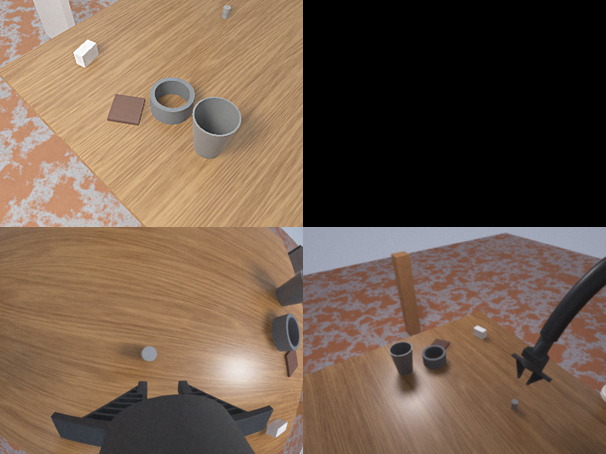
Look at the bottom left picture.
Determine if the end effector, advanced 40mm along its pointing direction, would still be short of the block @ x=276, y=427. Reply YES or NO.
YES
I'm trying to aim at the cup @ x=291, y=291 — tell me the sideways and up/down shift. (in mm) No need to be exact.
360mm to the right and 140mm up
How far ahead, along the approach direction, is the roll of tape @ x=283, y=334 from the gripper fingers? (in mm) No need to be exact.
about 127mm
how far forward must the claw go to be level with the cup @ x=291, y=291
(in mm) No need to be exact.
about 147mm
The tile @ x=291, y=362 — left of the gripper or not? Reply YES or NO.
NO
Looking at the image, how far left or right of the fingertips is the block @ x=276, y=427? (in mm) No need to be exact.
315mm to the right
